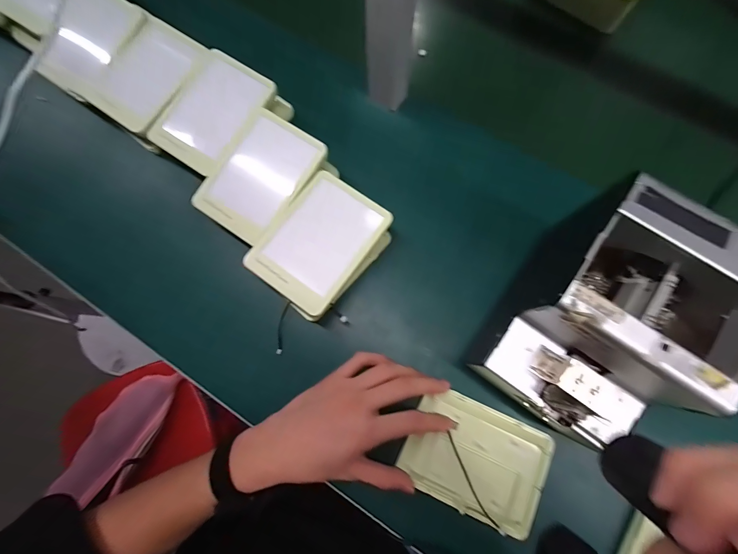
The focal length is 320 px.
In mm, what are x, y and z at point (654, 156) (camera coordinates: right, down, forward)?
(382, -161, 434)

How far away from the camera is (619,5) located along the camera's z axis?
1.439 feet

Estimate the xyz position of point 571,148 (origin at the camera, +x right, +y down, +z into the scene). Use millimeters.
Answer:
(296, -188, 474)

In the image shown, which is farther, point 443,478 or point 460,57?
point 460,57

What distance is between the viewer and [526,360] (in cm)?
27.7

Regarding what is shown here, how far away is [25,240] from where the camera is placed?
505 millimetres

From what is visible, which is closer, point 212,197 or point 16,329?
point 212,197

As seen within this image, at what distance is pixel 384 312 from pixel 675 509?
264mm

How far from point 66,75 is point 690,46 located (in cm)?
90.4

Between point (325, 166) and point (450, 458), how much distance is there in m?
0.342

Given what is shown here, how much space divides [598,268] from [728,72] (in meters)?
0.503

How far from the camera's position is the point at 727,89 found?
0.525m

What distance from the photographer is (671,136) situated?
1.381ft

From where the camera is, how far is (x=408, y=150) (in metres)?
0.446

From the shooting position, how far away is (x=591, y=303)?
0.719 feet

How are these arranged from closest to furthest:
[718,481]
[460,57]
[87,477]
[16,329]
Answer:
1. [718,481]
2. [460,57]
3. [87,477]
4. [16,329]

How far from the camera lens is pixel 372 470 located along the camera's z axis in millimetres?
305

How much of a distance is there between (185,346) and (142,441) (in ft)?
1.026

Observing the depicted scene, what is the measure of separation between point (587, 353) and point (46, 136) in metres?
0.691

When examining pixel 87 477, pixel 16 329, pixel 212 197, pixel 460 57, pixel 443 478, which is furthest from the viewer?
pixel 16 329

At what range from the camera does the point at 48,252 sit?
0.575 m

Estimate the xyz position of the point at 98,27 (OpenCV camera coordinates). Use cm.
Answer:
(-36.5, -33.6, 43.7)

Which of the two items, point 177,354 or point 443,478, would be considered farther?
point 177,354
